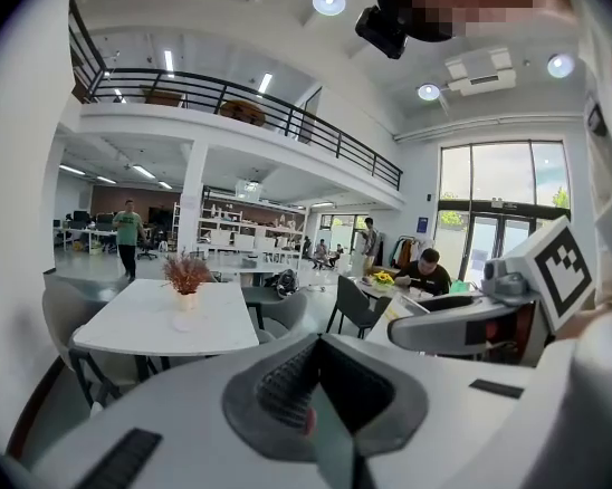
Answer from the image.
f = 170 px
Q1. Camera distance of the spot at pixel [367, 130]?
A1. 377 cm

Q2. Which is at less depth: the spot at pixel [334, 260] or the spot at pixel [283, 118]?
A2. the spot at pixel [283, 118]

Q3. Could you estimate how far the spot at pixel [443, 202] is from the camera?
A3. 354 cm

Q4. Determine whether the spot at pixel [443, 123] or the spot at pixel [183, 240] is closer to the camera.
A4. the spot at pixel [183, 240]

Q5. Estimate depth: the spot at pixel [207, 115].
A5. 199 cm

Q6. Measure the straight-line distance from the spot at pixel [443, 123] to the spot at pixel [183, 240].
A6. 617 cm

